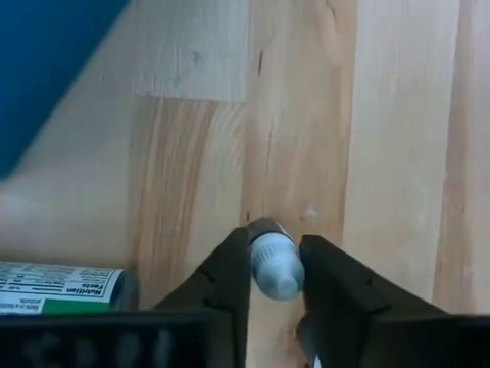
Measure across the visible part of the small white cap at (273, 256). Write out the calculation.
True size ~ 2.0 cm
Edge pixels: (266, 234), (287, 298)
Apparent size = sqrt((287 - 266)**2 + (298 - 234)**2) = 67 px
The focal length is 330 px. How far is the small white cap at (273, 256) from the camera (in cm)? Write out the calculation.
Distance from the camera = focal length * true size / apparent size = 330 * 2.0 / 67 = 9.9 cm
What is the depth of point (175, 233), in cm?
13.0
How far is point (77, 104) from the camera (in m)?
0.121
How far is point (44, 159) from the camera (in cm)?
12.2
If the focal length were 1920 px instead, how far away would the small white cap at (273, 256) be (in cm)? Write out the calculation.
Distance from the camera = focal length * true size / apparent size = 1920 * 2.0 / 67 = 57.3 cm
